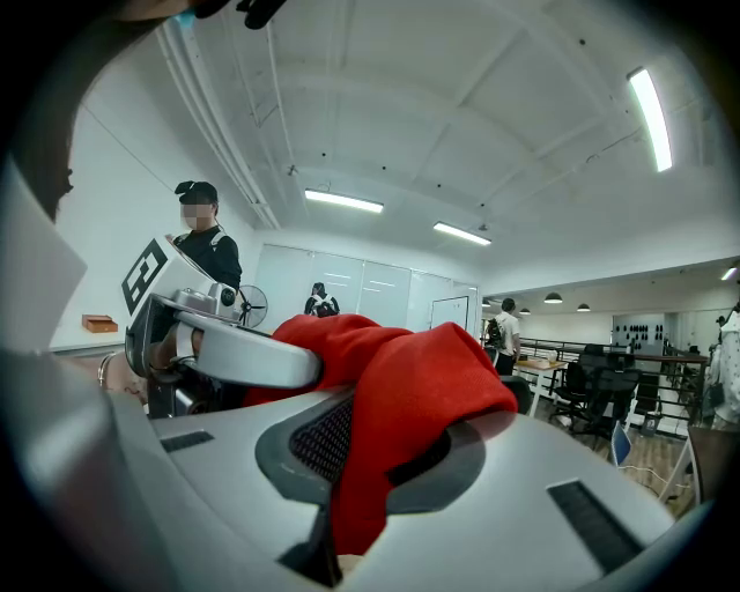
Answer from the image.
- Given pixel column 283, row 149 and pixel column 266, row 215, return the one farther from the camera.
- pixel column 266, row 215
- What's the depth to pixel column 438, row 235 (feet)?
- 14.2 feet
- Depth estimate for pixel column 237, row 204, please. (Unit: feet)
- 9.0 feet
